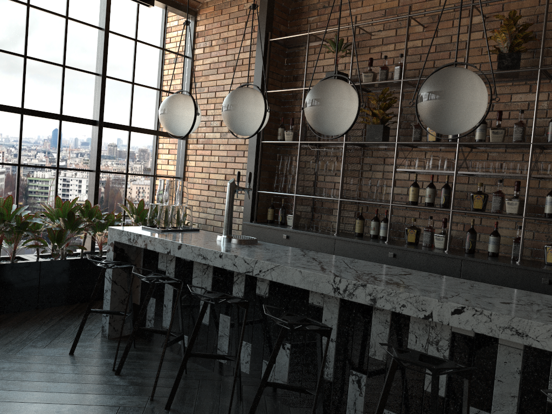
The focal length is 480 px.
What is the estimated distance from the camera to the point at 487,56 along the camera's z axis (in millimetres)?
4240

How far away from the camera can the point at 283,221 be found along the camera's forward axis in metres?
5.40

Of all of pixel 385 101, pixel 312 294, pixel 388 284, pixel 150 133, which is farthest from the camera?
pixel 150 133

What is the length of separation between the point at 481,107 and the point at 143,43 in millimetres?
4528

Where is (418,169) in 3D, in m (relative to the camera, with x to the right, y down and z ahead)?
(1.29, -0.34, 4.31)

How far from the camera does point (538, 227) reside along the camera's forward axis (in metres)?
3.95

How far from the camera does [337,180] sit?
5.23m

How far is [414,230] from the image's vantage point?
14.4ft

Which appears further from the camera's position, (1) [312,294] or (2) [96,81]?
(2) [96,81]

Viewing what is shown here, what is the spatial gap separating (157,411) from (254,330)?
75 centimetres

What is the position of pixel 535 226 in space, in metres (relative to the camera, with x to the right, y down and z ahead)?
(2.16, 0.16, 3.97)

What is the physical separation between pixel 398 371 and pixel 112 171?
4216 mm

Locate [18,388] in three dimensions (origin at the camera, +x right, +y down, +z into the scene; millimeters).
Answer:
(-1550, 1093, 2873)

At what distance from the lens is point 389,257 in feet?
14.1

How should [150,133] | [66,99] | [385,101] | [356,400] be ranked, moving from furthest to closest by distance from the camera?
[150,133] > [66,99] > [385,101] > [356,400]

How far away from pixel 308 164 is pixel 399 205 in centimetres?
128

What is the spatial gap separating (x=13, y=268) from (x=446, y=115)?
152 inches

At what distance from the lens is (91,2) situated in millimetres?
5202

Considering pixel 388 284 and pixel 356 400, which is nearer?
pixel 388 284

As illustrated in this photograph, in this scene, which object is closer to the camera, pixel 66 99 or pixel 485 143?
pixel 485 143

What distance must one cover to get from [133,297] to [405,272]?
2.31 meters

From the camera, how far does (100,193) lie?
5.49 meters

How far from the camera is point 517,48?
384cm
